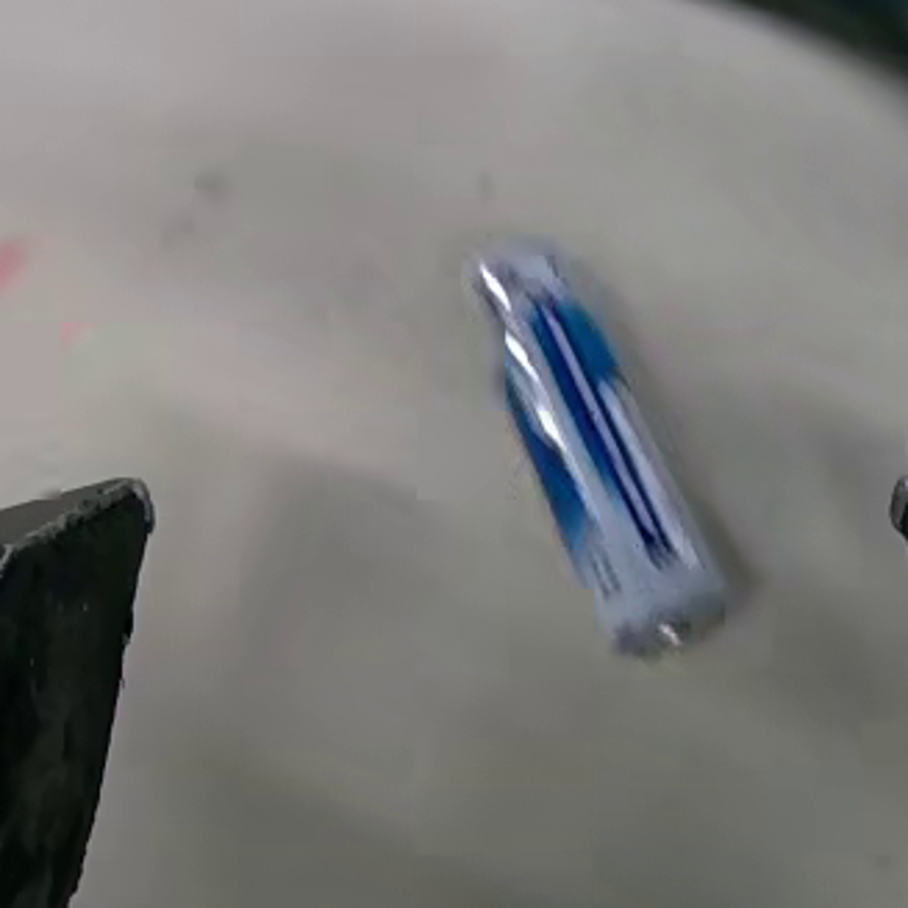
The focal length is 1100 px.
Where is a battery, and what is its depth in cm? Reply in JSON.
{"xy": [601, 448], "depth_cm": 12.5}
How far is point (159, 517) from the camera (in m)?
0.128
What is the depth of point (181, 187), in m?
0.156
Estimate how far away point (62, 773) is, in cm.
7.6
